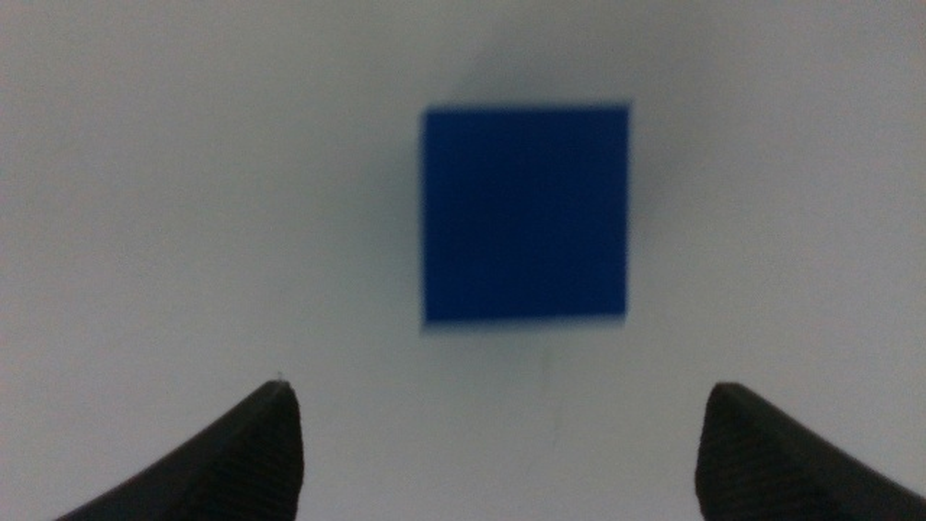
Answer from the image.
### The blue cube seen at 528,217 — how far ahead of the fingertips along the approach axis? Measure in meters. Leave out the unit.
0.047

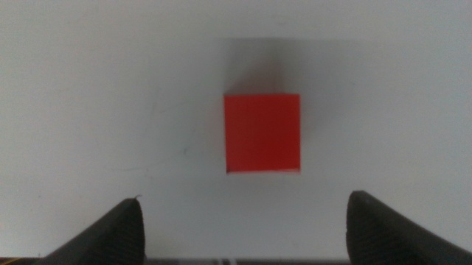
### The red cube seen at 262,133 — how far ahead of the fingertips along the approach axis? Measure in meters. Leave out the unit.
0.088

